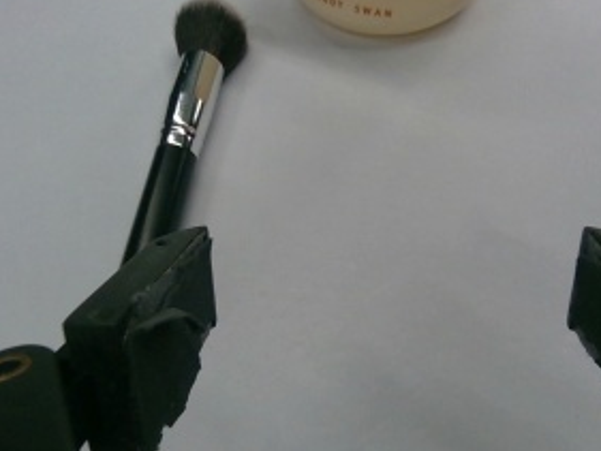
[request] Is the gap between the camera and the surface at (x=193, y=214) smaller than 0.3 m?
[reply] Yes
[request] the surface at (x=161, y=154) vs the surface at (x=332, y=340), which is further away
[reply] The surface at (x=161, y=154)
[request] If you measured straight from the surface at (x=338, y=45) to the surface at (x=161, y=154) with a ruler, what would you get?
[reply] 0.106 m
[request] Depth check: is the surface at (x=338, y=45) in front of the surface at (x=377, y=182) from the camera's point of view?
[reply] No
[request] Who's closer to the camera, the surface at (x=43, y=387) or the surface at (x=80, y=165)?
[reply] The surface at (x=43, y=387)
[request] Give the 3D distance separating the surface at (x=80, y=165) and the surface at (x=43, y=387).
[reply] 0.173 m
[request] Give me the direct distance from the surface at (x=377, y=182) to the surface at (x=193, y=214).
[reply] 0.077 m
